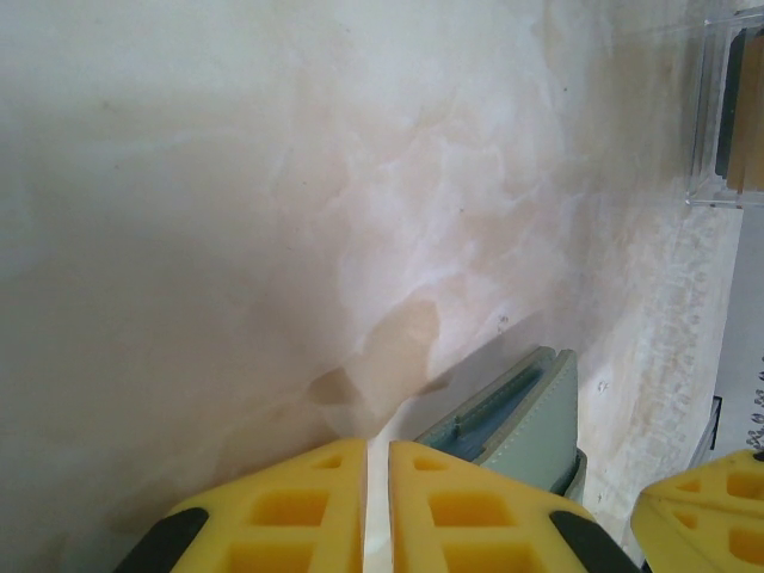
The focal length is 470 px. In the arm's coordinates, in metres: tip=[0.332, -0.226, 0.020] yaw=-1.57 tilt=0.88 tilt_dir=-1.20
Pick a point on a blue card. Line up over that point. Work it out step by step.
Blue card: pixel (485, 412)
Where the gripper would land: (354, 450)
Gap right in the image ≈ 0.046 m
Gap up in the image ≈ -0.006 m (measured in the arm's xy plane; from this camera angle, the point appears above the landing spot)
Image right, in the arm's axes = (cos(yaw), sin(yaw)) = (cos(-1.57), sin(-1.57)) = (0.001, -1.000)
Image up, in the arm's axes = (-sin(yaw), cos(yaw)) = (1.000, 0.001)
Move = gap right · image right + gap up · image up = 0.046 · (0.001, -1.000) + (-0.006) · (1.000, 0.001) = (-0.006, -0.046) m
Target = tip + move = (0.332, -0.226) + (-0.006, -0.046) = (0.326, -0.272) m
Length of the move = √((-0.006)² + (-0.046)²) = 0.046 m
Lined up already (within 0.02 m)? 0.046 ≥ 0.02, so no
